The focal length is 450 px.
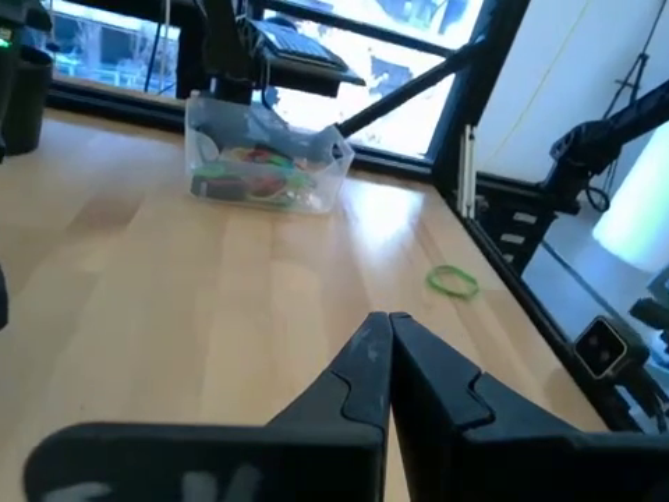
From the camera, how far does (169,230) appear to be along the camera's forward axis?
45.3 centimetres

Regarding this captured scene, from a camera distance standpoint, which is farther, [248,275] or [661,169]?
[661,169]

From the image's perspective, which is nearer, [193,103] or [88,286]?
[88,286]

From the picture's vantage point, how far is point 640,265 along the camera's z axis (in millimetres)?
2773

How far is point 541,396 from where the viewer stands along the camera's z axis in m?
0.390

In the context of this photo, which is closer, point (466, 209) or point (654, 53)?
point (466, 209)

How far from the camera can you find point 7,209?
0.411m

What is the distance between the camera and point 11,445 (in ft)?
0.781

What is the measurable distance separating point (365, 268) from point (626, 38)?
10.039 ft

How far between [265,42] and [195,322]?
0.434m

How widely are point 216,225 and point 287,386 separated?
22.4 centimetres

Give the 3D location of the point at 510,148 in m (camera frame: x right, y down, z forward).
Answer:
(1.173, -0.681, 3.004)

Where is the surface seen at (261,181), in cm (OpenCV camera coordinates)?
(-8.5, -8.0, 52.3)

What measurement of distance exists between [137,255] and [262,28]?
396 millimetres

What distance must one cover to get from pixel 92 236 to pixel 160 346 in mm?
155

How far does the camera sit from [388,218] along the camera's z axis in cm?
62.3

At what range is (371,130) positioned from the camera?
80.2 centimetres

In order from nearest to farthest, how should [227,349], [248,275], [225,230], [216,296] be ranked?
[227,349] < [216,296] < [248,275] < [225,230]

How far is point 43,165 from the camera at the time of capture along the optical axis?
0.497 metres

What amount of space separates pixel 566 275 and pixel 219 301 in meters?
2.788

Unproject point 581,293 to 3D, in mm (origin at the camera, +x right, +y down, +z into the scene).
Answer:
(1415, 243, 2569)

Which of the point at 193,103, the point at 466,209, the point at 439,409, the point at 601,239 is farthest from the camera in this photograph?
the point at 601,239

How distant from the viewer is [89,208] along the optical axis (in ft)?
1.474
